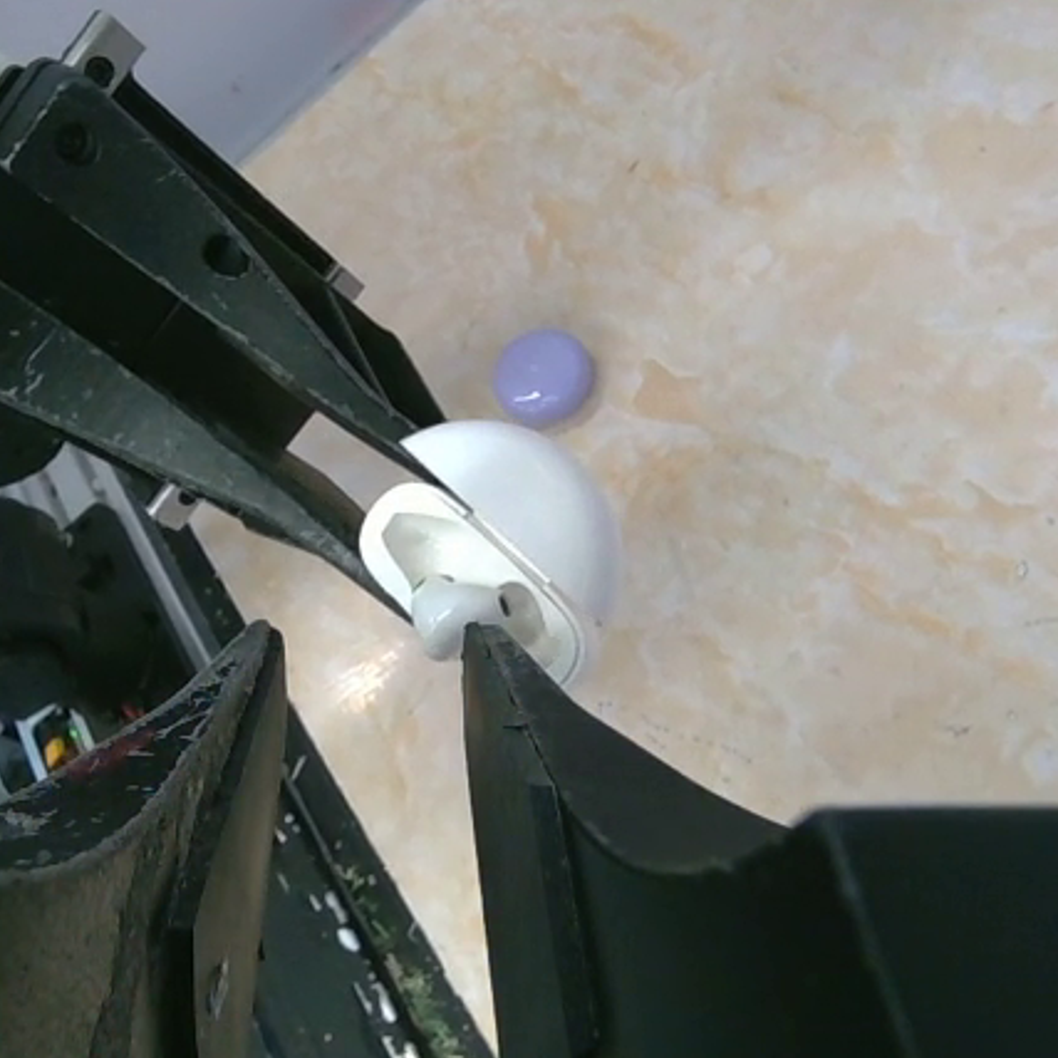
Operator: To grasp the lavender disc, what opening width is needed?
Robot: The lavender disc: about 4.9cm.
